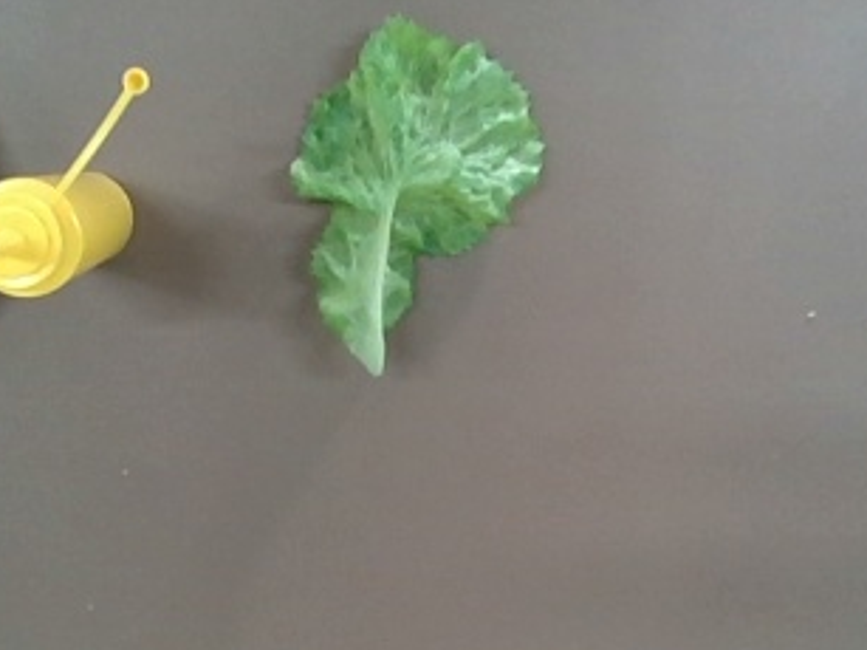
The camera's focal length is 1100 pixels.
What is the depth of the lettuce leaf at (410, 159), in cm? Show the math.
Real size ≈ 14.3 cm
Edges: (313, 279), (493, 58)
Size in pixels = √((493 - 313)² + (279 - 58)²) = 285 px
Distance = focal length · real size / size in pixels = 1100 · 14.3 / 285 = 55.2 cm
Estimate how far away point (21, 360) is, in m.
0.591
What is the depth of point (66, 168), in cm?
56.9
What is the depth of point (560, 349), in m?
0.589
